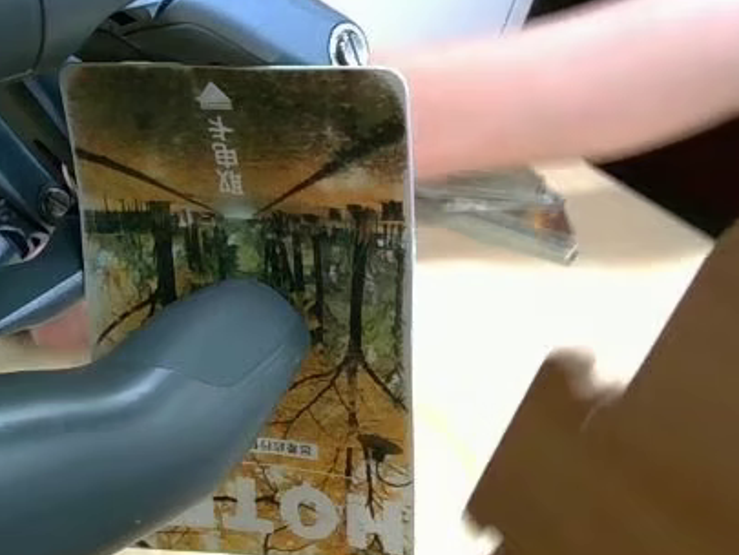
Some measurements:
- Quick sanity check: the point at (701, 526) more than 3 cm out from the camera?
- Yes
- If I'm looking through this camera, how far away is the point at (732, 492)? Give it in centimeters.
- Maybe 6.0 cm.
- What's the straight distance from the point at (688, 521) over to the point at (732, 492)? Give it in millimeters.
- Estimated: 5 mm.
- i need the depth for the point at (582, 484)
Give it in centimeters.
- 6.9 cm, roughly.
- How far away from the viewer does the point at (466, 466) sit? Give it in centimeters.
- I'd say 22.7 cm.
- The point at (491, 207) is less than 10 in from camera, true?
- No
